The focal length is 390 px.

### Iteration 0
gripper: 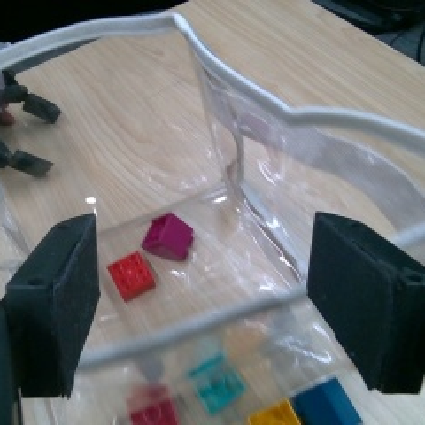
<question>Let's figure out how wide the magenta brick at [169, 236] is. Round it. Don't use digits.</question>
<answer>four centimetres</answer>
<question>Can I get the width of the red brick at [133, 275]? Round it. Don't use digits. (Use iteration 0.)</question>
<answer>three centimetres</answer>
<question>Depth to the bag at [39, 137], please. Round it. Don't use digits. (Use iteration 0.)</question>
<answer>forty-five centimetres</answer>

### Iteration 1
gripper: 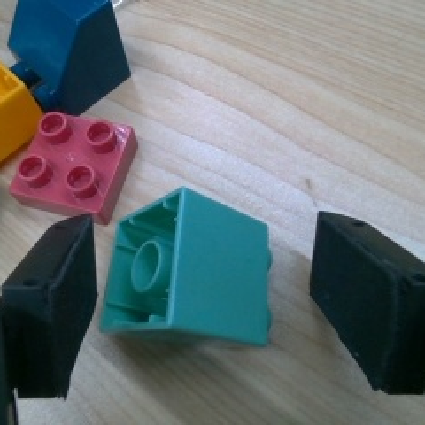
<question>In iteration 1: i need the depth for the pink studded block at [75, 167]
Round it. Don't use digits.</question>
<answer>eleven centimetres</answer>
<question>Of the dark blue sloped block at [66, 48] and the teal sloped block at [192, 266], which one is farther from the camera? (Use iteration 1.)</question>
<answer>the dark blue sloped block</answer>
